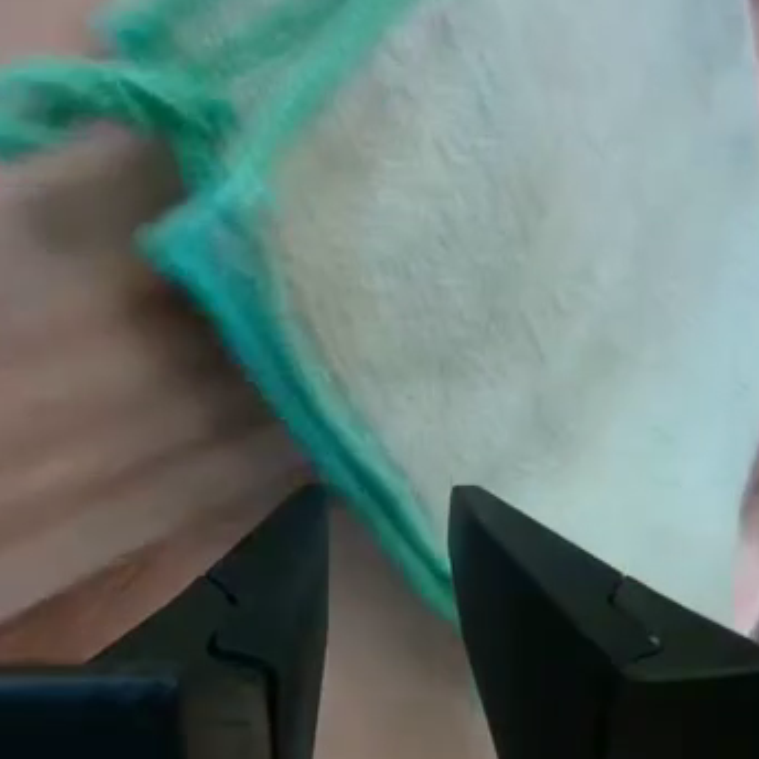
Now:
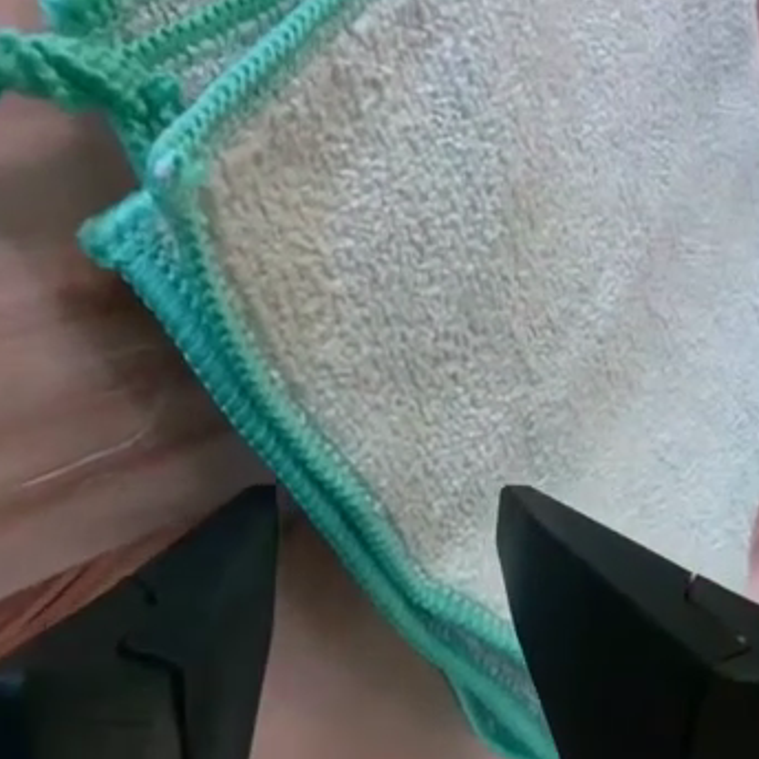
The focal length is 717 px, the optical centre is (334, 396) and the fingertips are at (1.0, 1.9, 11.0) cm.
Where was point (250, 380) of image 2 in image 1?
[299, 377]
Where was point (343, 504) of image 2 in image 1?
[378, 487]
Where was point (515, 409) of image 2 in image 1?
[527, 389]
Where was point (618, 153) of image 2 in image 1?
[621, 145]
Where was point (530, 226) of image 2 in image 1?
[541, 216]
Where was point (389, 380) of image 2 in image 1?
[418, 369]
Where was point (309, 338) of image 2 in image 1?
[350, 335]
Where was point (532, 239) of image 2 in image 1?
[543, 228]
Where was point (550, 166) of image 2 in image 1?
[560, 160]
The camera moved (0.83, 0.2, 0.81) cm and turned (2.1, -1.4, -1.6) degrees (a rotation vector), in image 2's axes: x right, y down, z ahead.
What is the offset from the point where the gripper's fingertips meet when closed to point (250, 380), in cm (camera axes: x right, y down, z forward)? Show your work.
Match in image 1: (299, 377)
Lens distortion: small
Corrected for the turn = (299, 377) rotated by (-2.1, 1.4, 1.6) degrees = (317, 403)
Shift in x = 317 - 250 = 67 px
Pixels from centre = 317 - 334 = -17 px
Depth = (focal length × move right - pixels from centre × move ahead) / shift = (717 × 0.83 - (-17) × 0.81) / 67 = (595.11 - (-13.77)) / 67 = 608.88 / 67 = 9.1 cm
Right of the camera = (x - centre x) × depth / focal length = (250 - 334) × 9.1 / 717 = -1.1 cm
Down from the camera = (y - centre y) × depth / focal length = (380 - 396) × 9.1 / 717 = -0.2 cm
From the fingertips = (right, down, depth) - fingertips = (-1.1, -0.2, 9.1) - (1.0, 1.9, 11.0) = (-2.1, -2.1, -1.9) cm
Is that point where the fingertips would close? no
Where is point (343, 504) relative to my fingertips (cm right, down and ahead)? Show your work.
Match in image 1: (378, 487)
Lens distortion: small
Corrected for the turn = (378, 487) rotated by (-2.1, 1.4, 1.6) degrees = (393, 515)
Shift in x = 393 - 343 = 50 px
Pixels from centre = 393 - 334 = 59 px
Depth = (focal length × move right - pixels from centre × move ahead) / shift = (717 × 0.83 - 59 × 0.81) / 50 = (595.11 - 47.79) / 50 = 547.32 / 50 = 10.9 cm
Right of the camera = (x - centre x) × depth / focal length = (343 - 334) × 10.9 / 717 = 0.1 cm
Down from the camera = (y - centre y) × depth / focal length = (504 - 396) × 10.9 / 717 = 1.6 cm
From the fingertips = (right, down, depth) - fingertips = (0.1, 1.6, 10.9) - (1.0, 1.9, 11.0) = (-0.9, -0.3, -0.1) cm
Is that point where the fingertips would close? yes
